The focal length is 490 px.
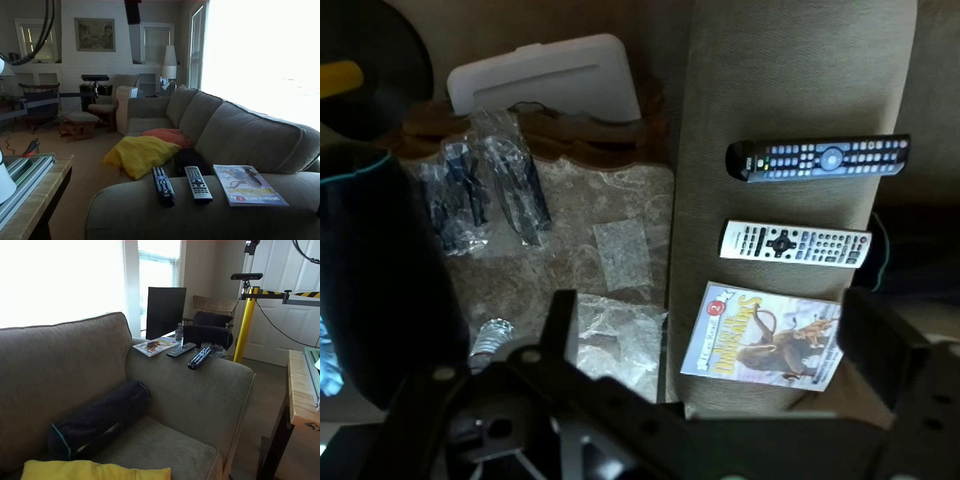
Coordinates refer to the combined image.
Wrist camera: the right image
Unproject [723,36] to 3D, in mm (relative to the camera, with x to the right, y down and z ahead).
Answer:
(95, -234, 567)

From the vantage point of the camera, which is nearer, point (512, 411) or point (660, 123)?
point (512, 411)

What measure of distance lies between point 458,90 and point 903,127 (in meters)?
0.925

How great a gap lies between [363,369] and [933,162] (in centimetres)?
99.2

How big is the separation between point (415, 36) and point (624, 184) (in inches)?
30.29

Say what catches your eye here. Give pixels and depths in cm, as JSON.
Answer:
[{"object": "dinosaur book", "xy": [768, 336], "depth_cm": 69.9}, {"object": "silver-grey remote", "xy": [794, 244], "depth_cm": 62.3}, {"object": "low table", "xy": [564, 193], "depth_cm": 76.1}, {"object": "black remote", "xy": [821, 158], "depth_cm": 57.0}]

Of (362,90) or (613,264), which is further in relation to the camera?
(362,90)

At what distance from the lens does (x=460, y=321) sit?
0.840m

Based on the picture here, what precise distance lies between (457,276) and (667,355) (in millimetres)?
382

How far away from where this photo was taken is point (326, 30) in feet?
3.752

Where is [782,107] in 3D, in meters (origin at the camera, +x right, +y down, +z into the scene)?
(0.164, -0.153, 0.570)

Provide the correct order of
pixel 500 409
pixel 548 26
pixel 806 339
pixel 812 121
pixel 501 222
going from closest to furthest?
pixel 500 409, pixel 812 121, pixel 806 339, pixel 501 222, pixel 548 26

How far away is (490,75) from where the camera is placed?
1.124m

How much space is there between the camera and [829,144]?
1.853 ft

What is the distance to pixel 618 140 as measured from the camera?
866 mm

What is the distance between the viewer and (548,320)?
0.136 m

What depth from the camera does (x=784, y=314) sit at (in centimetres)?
68.6

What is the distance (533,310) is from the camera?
0.856 meters
